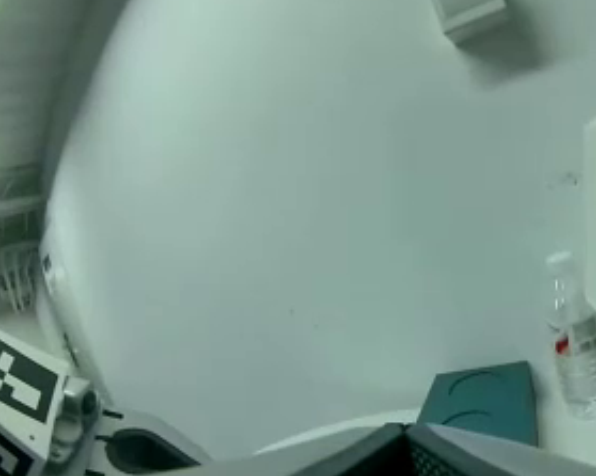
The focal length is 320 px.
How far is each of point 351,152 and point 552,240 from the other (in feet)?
1.097

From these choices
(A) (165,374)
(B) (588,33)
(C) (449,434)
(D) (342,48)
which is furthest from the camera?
(A) (165,374)

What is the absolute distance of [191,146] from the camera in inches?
33.16

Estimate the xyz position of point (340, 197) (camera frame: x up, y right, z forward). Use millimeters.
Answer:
(69, 70, 547)

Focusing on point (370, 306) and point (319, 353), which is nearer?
point (370, 306)

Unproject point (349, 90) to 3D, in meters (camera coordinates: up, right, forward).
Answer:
(0.239, 0.072, 0.504)

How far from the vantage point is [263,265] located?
72.0cm

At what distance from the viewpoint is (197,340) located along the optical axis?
1.026 meters

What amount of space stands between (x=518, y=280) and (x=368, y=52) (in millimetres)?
415

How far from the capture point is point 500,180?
14.27 inches

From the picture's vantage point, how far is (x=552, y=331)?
297 mm

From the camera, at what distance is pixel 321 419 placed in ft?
2.296

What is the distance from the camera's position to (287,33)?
22.64 inches

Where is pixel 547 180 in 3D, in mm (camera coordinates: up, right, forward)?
(81, 303, 319)

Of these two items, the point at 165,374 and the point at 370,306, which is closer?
the point at 370,306

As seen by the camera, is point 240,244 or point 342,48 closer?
point 342,48

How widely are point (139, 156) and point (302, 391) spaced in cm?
87.9

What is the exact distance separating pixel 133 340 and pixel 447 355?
59.57 inches

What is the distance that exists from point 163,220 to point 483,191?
0.912m

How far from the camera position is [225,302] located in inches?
33.75

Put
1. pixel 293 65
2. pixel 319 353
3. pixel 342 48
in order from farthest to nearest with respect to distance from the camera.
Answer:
1. pixel 319 353
2. pixel 293 65
3. pixel 342 48

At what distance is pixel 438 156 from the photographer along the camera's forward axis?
41.8cm

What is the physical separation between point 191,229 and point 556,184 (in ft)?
2.764
